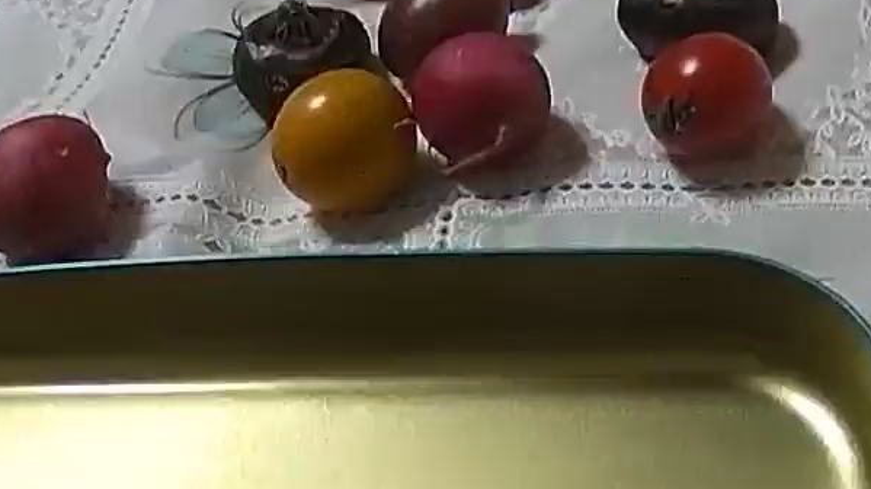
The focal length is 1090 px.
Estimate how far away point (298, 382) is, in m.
0.254
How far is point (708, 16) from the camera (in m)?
0.290
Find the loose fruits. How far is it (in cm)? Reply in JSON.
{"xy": [370, 79], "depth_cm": 27.7}
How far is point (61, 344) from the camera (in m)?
0.258
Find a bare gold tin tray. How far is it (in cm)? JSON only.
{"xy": [268, 326], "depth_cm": 25.2}
